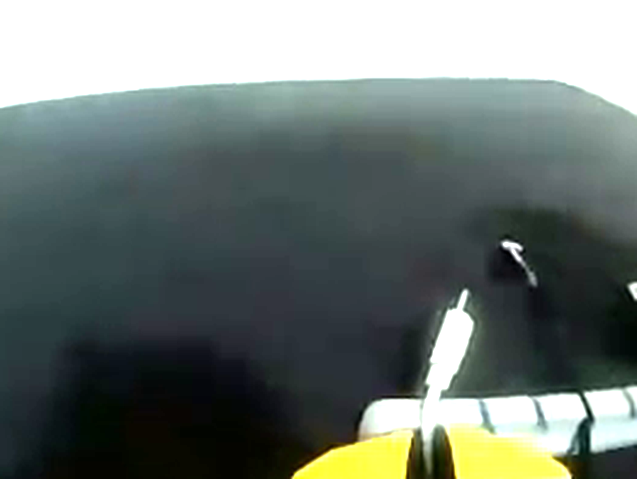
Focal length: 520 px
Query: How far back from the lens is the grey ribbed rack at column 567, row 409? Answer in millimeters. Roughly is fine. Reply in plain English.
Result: Maybe 128mm.
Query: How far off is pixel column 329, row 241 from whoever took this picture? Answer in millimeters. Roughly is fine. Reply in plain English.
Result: Pixel column 329, row 241 sits about 195mm away.
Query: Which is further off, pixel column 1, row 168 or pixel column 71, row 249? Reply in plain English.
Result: Looks like pixel column 1, row 168.
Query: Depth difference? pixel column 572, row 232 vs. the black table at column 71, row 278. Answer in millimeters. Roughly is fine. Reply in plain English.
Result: My estimate is 58mm.
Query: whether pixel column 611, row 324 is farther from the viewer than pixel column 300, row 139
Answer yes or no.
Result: No
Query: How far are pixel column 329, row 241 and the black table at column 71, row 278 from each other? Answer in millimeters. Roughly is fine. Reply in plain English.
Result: Best guess: 96mm.
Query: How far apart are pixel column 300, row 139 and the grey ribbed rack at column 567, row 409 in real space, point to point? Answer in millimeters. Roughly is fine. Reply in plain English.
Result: ~181mm
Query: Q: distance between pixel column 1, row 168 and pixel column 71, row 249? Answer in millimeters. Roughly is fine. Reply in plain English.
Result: Looks like 76mm.
